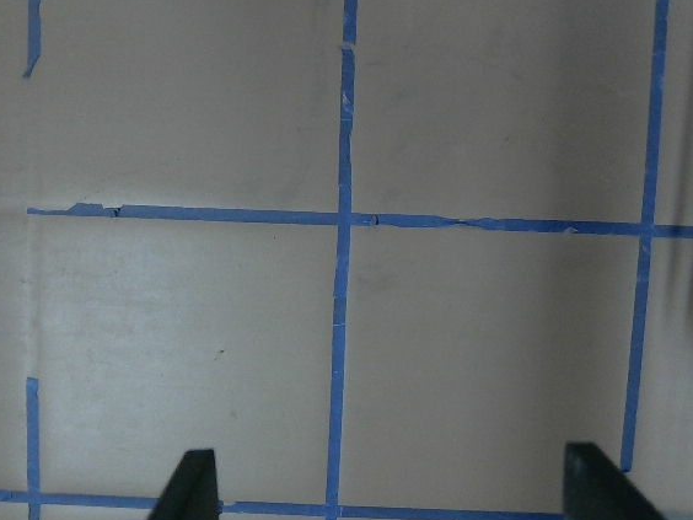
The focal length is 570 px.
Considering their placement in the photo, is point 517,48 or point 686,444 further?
point 686,444

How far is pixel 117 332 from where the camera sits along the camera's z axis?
455 mm

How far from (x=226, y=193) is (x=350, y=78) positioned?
5.14 inches

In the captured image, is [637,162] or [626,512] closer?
[626,512]

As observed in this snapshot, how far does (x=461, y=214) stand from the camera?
44.5 cm

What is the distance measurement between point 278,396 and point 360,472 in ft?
0.300

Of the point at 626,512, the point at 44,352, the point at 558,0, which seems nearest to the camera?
the point at 626,512

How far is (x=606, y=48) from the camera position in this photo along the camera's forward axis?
1.418 ft

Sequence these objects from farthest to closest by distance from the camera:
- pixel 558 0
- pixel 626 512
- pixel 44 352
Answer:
pixel 44 352
pixel 558 0
pixel 626 512

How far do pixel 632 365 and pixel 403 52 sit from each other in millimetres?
305

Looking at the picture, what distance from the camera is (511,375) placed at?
0.457 metres

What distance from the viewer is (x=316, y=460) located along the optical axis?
46.5 cm

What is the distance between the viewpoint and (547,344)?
1.493 feet

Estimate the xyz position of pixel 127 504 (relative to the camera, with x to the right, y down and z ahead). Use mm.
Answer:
(-179, 200, 469)

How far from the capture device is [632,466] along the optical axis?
1.524 ft

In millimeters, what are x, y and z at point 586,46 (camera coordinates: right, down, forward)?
(182, -163, 432)

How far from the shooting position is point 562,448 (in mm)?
463

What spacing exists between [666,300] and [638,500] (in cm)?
38.7

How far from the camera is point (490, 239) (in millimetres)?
447

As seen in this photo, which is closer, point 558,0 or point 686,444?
point 558,0

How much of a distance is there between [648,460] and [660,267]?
15.7cm

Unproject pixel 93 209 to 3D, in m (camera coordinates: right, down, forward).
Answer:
(-0.197, -0.039, 0.446)

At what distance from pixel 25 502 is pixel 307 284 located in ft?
0.969
